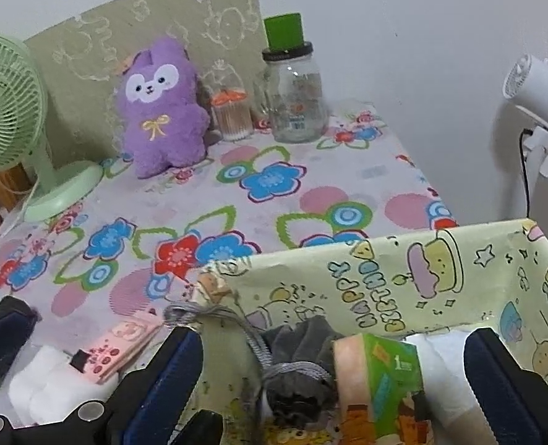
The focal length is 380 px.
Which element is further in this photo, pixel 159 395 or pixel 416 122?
pixel 416 122

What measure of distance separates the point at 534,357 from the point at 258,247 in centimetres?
26.5

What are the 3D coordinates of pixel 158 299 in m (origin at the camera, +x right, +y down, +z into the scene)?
(-0.110, 0.071, 0.342)

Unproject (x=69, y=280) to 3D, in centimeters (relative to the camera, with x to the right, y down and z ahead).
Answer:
(-24.2, 6.5, 39.8)

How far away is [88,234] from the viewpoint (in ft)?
1.55

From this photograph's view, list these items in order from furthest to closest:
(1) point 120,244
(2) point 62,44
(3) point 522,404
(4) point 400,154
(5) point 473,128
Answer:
(5) point 473,128 → (2) point 62,44 → (4) point 400,154 → (1) point 120,244 → (3) point 522,404

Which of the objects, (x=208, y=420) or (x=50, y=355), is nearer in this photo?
(x=208, y=420)

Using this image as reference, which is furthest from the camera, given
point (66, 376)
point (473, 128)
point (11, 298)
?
point (473, 128)

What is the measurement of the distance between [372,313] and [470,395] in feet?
0.26

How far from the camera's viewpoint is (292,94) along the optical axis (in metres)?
0.51

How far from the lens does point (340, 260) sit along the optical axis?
20.0cm

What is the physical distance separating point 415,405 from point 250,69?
0.59 meters

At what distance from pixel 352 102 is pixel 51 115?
58.1cm

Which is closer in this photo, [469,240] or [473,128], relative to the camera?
[469,240]

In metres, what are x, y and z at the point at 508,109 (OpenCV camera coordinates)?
(0.478, -0.243, 0.657)

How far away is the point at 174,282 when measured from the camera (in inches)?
14.10

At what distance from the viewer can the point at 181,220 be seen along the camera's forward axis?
17.48 inches

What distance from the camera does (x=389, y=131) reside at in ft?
1.73

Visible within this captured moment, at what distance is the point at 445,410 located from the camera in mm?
181

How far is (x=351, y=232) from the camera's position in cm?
36.2

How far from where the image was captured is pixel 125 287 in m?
0.37

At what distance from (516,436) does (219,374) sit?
0.15m

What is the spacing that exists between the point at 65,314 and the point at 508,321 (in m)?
0.40
